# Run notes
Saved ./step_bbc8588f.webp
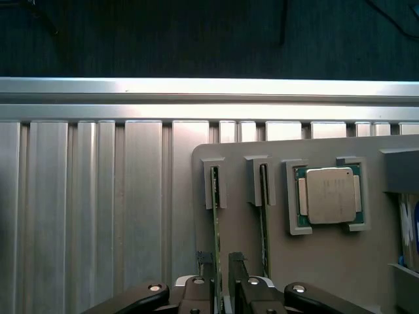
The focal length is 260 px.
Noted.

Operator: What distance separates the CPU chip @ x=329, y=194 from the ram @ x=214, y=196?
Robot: About 8.9 centimetres.
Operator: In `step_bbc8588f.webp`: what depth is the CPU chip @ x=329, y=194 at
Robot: About 19.9 centimetres.
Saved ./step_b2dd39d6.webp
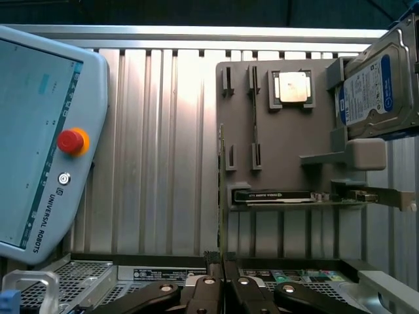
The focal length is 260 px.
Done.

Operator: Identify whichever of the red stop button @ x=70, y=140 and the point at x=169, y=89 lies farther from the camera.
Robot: The point at x=169, y=89.
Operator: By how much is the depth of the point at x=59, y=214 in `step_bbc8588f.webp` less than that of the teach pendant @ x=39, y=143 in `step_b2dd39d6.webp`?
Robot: 13.3 centimetres.
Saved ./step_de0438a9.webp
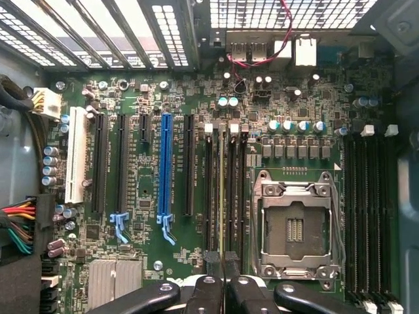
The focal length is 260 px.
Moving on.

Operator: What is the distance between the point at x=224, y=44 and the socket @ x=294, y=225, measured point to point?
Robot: About 16.8 centimetres.
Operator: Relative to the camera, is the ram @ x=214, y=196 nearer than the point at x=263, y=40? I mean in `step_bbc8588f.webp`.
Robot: Yes.
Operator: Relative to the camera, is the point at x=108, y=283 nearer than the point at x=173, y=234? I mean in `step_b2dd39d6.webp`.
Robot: Yes.
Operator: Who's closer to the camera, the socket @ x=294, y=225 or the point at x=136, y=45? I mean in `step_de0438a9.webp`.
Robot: The point at x=136, y=45.
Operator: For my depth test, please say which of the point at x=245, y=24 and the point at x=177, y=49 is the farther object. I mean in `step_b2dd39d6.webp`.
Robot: The point at x=245, y=24.
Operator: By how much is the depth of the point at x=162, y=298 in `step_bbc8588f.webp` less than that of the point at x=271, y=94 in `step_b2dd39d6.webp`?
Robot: 26.4 centimetres.
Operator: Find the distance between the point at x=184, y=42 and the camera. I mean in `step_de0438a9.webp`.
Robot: About 18.9 centimetres.
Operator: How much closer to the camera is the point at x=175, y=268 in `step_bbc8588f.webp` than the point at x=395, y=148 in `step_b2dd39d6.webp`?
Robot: 16.3 centimetres.
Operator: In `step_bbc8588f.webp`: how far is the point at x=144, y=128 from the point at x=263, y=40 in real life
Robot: About 104.7 centimetres.
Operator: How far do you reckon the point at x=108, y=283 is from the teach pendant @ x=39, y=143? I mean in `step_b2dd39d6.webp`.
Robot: About 20.6 centimetres.
